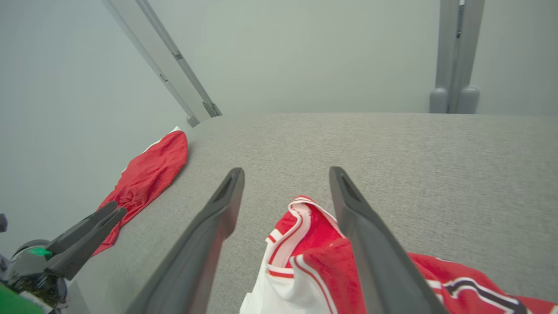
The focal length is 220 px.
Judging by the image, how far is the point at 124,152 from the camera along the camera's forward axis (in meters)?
0.86

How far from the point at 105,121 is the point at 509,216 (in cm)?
107.5

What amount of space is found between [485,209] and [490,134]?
0.12 meters

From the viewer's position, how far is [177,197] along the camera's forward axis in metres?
0.39

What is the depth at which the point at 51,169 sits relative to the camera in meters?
0.69

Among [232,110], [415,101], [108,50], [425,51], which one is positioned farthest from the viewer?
[232,110]

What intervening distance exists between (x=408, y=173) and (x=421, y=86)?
0.42 meters

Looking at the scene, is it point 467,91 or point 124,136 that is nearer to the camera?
point 467,91

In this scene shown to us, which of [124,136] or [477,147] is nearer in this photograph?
[477,147]

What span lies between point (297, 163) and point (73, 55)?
0.89 metres

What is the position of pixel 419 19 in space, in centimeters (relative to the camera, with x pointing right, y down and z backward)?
(30.7, -29.8, -45.7)

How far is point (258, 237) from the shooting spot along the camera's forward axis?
0.866ft

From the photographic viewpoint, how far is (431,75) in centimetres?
52.2

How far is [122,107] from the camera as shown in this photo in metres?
0.83

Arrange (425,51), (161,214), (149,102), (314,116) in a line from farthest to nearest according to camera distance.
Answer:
(149,102) > (425,51) > (314,116) > (161,214)

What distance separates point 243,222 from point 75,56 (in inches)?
34.86

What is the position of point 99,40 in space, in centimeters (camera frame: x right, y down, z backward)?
(-64.9, -41.5, -74.6)

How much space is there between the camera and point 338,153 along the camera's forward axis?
0.32m

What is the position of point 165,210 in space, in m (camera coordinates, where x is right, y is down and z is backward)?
(-0.203, 0.100, -0.382)

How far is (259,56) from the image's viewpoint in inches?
29.42

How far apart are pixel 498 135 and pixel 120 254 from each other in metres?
0.58

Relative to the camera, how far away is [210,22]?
75.4 cm

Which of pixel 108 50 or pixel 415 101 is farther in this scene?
pixel 108 50
